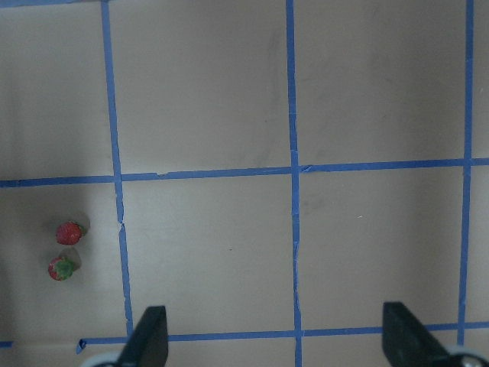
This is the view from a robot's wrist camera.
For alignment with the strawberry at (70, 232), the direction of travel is left.
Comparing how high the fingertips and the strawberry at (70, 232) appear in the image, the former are lower.
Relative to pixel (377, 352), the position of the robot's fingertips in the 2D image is higher.
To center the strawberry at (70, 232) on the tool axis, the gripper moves 0.25m left and 0.04m down.
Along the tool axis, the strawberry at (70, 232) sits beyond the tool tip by 0.30m.
